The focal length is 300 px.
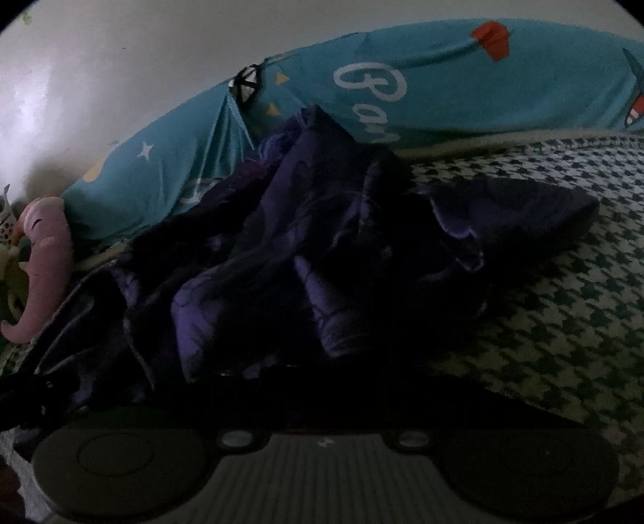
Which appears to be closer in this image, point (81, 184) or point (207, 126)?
point (207, 126)

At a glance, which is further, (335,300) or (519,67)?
(519,67)

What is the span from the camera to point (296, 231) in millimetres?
193

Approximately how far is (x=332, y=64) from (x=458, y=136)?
0.178 metres

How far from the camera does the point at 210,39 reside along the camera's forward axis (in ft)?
1.102

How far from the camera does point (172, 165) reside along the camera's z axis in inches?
15.64

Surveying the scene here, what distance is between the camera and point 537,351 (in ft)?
0.476

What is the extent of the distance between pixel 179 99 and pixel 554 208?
0.545m

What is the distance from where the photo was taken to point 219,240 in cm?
27.8

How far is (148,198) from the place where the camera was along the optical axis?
43.2cm

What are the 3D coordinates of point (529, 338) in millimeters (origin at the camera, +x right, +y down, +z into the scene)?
(129, 37, 153)

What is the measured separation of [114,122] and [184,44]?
8.74 inches

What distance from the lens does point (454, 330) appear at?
0.170m

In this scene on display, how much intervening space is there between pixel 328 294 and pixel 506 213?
0.448 ft

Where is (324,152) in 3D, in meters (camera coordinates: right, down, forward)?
(0.001, -0.099, 0.222)

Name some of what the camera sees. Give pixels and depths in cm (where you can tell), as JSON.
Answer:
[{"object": "bolster", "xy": [463, 89], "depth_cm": 28.0}, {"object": "bedding", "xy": [584, 306]}]

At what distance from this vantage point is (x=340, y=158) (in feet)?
0.720

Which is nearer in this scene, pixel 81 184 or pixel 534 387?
pixel 534 387
